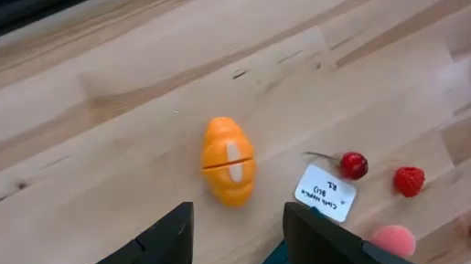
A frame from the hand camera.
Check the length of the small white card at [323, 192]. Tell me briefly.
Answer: Roughly 5.1 cm.
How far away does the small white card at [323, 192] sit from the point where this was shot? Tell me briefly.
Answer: That's 26.4 cm.
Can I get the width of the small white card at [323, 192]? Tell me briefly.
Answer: I'd put it at 3.2 cm.
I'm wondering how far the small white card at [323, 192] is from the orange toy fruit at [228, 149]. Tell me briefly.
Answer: roughly 10.2 cm
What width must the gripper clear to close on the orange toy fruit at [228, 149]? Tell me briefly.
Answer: Around 4.0 cm across.
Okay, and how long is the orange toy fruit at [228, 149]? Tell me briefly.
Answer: Around 7.0 cm long.
